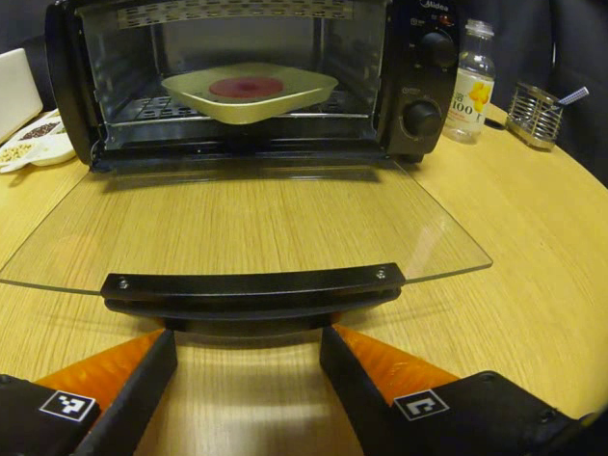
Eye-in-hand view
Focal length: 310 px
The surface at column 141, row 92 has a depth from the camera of 27 centimeters.
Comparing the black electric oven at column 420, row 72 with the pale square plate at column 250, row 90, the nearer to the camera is the black electric oven.
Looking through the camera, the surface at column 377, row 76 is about 22 centimeters away.
